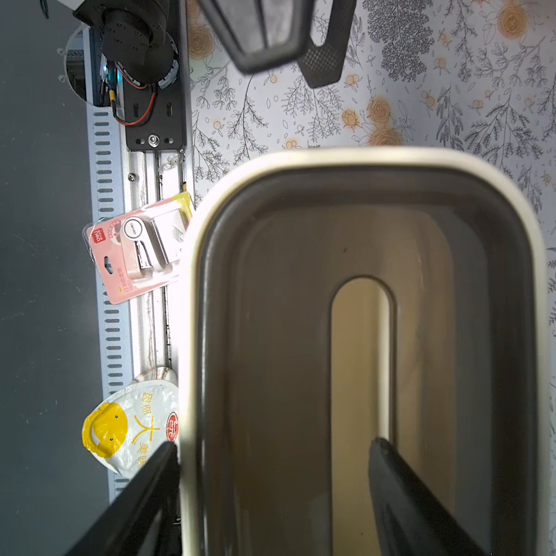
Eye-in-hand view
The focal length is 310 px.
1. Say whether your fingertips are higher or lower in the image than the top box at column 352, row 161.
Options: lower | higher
lower
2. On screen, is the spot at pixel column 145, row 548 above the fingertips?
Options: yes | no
no
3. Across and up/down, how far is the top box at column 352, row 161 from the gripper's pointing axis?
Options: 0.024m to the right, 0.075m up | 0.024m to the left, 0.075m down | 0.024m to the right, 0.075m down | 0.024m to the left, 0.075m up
0.024m to the right, 0.075m up
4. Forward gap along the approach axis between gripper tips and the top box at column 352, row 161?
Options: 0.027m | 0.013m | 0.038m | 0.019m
0.038m
